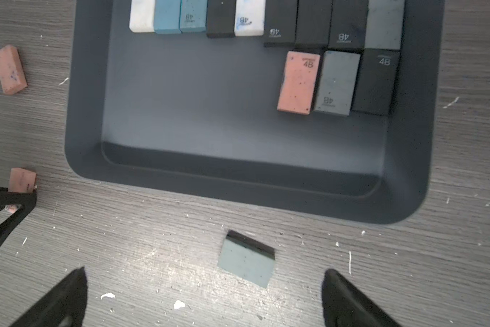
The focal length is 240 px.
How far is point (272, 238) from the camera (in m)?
0.21
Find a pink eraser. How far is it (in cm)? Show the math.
Location: (300, 62)
Edge pixels: (283, 79), (315, 85)
Size in pixels = √((315 − 283)² + (85 − 79)²) = 33 px
Real size ≈ 2.5 cm
Depth = focal length × real size / size in pixels = 240 × 2.5 / 33 = 18.2 cm
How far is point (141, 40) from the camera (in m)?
0.24
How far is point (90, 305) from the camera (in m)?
0.25
